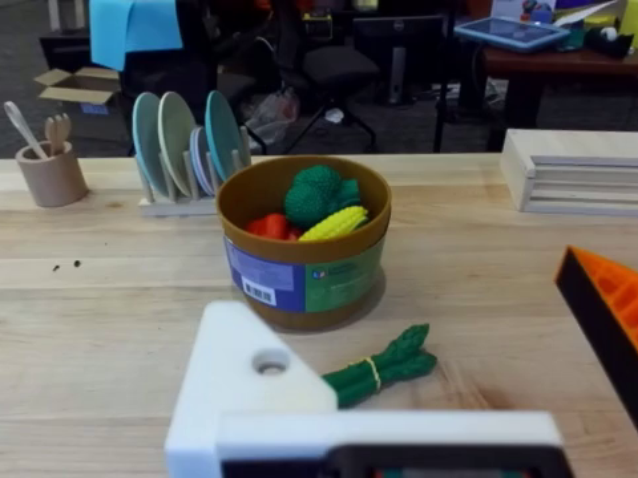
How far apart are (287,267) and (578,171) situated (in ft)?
1.192

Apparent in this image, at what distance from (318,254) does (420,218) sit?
0.741 ft

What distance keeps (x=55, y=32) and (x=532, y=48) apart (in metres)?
2.960

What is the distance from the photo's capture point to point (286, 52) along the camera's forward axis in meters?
2.299

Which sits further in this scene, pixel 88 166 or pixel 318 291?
pixel 88 166

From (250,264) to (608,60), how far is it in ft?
4.609

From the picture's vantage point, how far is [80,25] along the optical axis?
350.1 centimetres

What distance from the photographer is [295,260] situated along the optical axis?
13.46 inches

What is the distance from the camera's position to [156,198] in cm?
54.8

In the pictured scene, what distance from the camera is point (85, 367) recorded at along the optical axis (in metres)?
0.377

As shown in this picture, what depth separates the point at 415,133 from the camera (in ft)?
9.451

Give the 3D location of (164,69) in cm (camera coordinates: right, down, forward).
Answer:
(-59.7, -65.4, 189.9)

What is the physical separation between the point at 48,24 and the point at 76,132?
3.233 m

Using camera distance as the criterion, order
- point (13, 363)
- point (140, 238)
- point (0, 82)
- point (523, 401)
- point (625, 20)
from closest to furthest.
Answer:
point (523, 401) → point (13, 363) → point (140, 238) → point (625, 20) → point (0, 82)

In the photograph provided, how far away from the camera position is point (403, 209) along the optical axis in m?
0.548

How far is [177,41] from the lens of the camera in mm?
1761

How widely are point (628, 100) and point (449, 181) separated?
3.239 metres

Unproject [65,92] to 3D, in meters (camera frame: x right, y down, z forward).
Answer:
(-1.417, -0.823, 2.772)

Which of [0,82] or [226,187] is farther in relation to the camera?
[0,82]

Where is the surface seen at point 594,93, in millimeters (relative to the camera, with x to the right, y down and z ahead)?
(1879, -990, 3242)

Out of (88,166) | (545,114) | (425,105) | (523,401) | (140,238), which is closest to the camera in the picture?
(523,401)

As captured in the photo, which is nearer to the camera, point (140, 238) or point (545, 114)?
point (140, 238)

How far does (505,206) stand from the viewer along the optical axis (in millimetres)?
546
